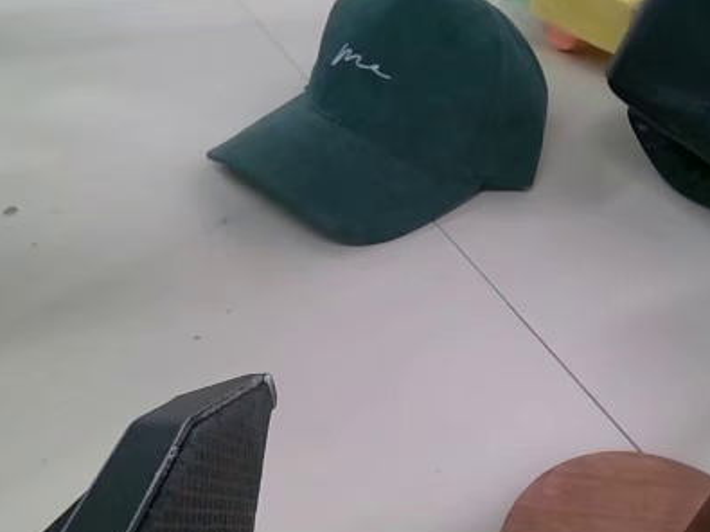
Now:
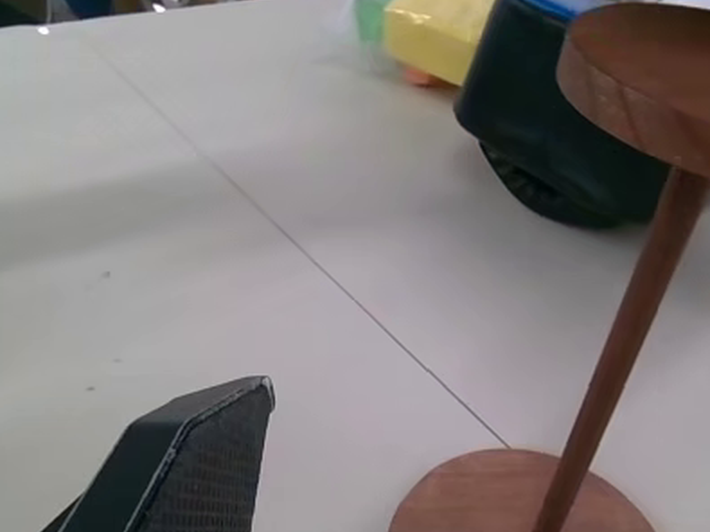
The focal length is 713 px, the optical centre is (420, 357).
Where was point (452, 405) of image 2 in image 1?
[579, 397]
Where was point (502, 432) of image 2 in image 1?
[634, 433]
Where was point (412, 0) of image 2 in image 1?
out of view
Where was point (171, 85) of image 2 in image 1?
[305, 34]
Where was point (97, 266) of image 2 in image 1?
[216, 212]
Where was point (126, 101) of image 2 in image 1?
[259, 47]
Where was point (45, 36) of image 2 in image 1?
out of view
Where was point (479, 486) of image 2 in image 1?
[606, 491]
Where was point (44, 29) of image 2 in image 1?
out of view
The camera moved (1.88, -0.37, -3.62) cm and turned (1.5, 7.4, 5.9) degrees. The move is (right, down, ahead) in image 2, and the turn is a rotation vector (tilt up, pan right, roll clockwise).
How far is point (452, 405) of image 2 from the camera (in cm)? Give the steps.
Match in image 1: (579, 397)
Lens distortion: small
Corrected for the turn = (579, 397) rotated by (-1.5, -7.4, -5.9) degrees = (489, 403)
Parallax in x = 489 - 452 = 37 px
Pixels from centre = 489 - 420 = 69 px
Depth = (focal length * move right - pixels from centre * move ahead) / parallax = (713 * 1.88 - 69 * (-3.62)) / 37 = (1340.44 - (-249.78)) / 37 = 1590.22 / 37 = 43.0 cm
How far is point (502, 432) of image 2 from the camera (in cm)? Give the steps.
Match in image 1: (634, 433)
Lens distortion: small
Corrected for the turn = (634, 433) rotated by (-1.5, -7.4, -5.9) degrees = (545, 432)
Parallax in x = 545 - 502 = 43 px
Pixels from centre = 545 - 420 = 125 px
Depth = (focal length * move right - pixels from centre * move ahead) / parallax = (713 * 1.88 - 125 * (-3.62)) / 43 = (1340.44 - (-452.5)) / 43 = 1792.94 / 43 = 41.7 cm
